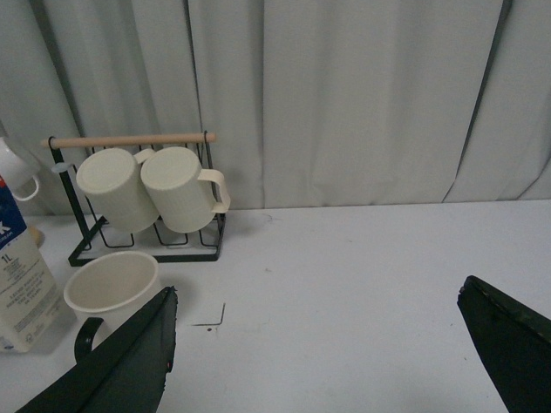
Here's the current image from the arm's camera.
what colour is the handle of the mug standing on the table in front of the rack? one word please black
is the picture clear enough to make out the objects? yes, it's bright and mostly sharp, so the objects are easy to make out.
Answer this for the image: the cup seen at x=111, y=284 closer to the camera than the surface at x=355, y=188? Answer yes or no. yes
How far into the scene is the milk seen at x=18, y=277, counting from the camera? roughly 33.4 centimetres
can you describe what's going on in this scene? a white tabletop sits in front of a pale curtain, with a few mugs and a carton grouped on the left. two of the mugs rest on a wire rack with a wooden bar, and another stands on the table in front of it. dark gripper fingers poke in from the bottom left and the right edge.
